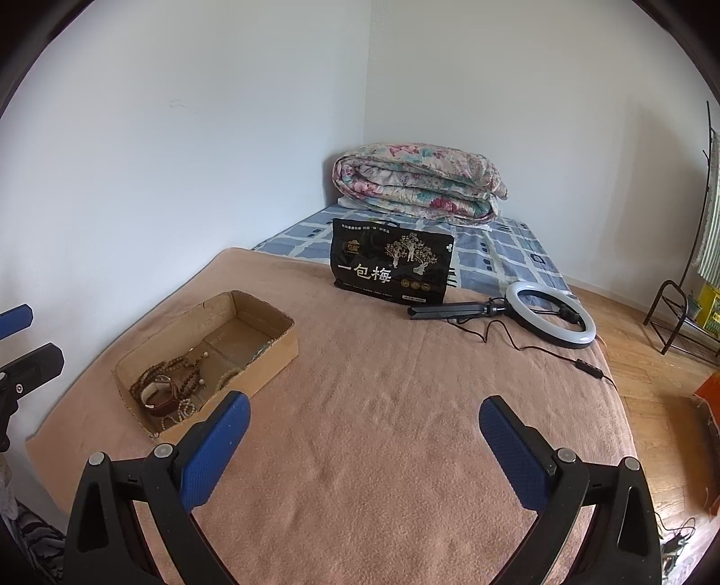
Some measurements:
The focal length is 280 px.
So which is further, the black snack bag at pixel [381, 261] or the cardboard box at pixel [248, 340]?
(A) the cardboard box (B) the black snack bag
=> (B) the black snack bag
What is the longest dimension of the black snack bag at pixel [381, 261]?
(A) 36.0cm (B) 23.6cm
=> (B) 23.6cm
